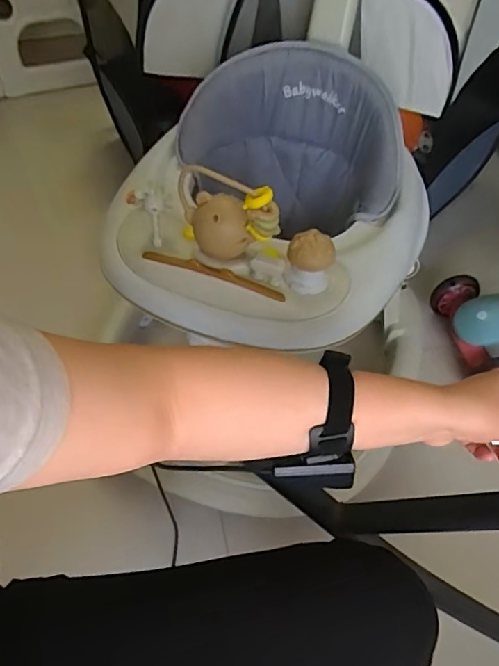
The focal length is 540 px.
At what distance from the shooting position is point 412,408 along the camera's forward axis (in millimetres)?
410

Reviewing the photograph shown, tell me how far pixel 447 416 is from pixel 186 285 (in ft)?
1.219

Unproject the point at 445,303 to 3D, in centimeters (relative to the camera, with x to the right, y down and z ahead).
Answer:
(43.0, -5.0, 120.6)

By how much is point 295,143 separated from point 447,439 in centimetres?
63.5

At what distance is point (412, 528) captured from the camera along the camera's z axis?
0.529 m

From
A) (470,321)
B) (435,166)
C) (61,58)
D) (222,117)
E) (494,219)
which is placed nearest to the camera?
(222,117)

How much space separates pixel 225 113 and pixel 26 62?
3.415 ft

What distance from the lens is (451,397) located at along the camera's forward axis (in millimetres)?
424

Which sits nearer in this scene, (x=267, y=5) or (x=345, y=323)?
(x=345, y=323)

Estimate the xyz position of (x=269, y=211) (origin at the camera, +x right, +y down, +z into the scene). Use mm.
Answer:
(23, -124, 623)

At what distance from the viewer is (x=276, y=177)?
3.098 ft

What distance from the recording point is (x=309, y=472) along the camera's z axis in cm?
43.6

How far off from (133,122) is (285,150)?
0.784m

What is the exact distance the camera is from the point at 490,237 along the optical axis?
142.3cm

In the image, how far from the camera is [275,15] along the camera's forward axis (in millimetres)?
957

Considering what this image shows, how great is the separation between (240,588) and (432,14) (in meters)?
0.908

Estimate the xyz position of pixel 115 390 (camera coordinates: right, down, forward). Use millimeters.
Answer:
(-84, 40, 338)

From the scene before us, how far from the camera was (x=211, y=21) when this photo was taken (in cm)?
96.6

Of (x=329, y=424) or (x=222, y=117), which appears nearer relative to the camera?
(x=329, y=424)

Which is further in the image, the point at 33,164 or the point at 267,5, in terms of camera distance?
the point at 33,164

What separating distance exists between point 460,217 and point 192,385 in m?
1.298

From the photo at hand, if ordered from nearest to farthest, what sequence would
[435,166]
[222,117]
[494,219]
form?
[222,117]
[435,166]
[494,219]

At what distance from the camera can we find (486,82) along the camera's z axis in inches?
46.41
